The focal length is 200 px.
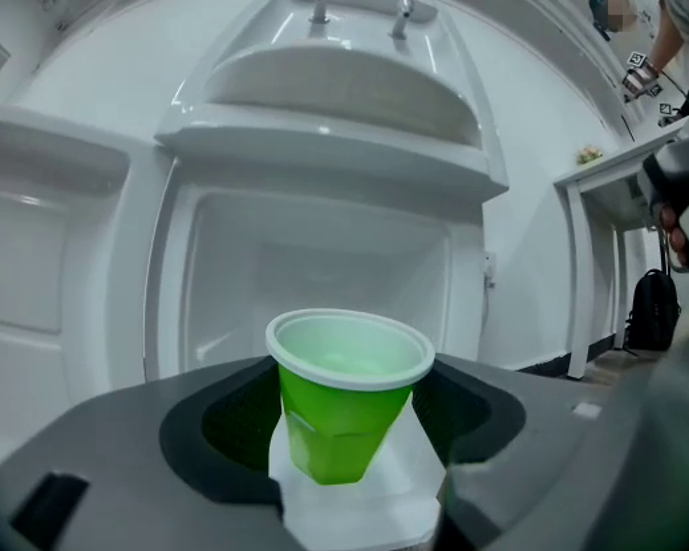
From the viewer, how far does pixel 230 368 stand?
0.068m

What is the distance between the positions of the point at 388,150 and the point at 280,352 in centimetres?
13.2

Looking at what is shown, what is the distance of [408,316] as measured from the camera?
9.60 inches

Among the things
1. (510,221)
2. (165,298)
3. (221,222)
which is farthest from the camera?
(510,221)

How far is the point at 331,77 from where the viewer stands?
0.090 meters

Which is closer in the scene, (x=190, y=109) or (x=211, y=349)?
(x=190, y=109)

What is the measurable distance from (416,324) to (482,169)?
0.171m

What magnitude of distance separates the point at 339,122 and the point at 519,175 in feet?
2.406

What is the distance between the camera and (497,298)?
1.487 ft

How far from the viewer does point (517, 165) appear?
486 mm

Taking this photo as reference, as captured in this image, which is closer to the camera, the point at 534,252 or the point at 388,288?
the point at 388,288

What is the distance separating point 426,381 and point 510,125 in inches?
36.93

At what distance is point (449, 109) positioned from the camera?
0.343ft

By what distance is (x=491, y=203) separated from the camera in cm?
46.2

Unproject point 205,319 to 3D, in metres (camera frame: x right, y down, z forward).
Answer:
(-0.129, 0.043, 0.167)

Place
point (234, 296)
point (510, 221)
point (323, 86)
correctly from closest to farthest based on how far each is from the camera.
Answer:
point (323, 86)
point (234, 296)
point (510, 221)

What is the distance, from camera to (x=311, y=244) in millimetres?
303

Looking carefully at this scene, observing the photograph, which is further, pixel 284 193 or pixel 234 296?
pixel 234 296

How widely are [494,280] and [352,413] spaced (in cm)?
54.3

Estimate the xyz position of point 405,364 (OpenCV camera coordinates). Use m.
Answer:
(0.028, 0.043, 0.090)

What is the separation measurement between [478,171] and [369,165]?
0.086m

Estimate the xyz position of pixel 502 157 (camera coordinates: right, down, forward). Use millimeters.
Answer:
(143, -103, 133)

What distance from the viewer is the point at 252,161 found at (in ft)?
0.452
